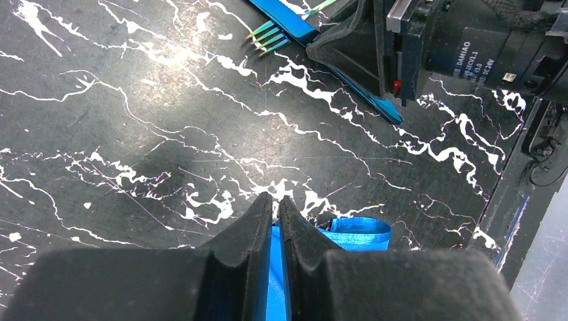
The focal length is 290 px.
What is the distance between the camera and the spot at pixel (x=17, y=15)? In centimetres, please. 18.3 cm.
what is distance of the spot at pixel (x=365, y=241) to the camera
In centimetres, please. 26.1 cm.
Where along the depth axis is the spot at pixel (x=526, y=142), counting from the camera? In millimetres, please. 382 mm.
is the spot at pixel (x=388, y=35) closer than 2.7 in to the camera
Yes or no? No.
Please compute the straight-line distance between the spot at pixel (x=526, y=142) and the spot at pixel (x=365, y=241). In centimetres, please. 29.7 cm.
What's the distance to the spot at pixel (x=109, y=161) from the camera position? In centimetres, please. 21.4 cm.
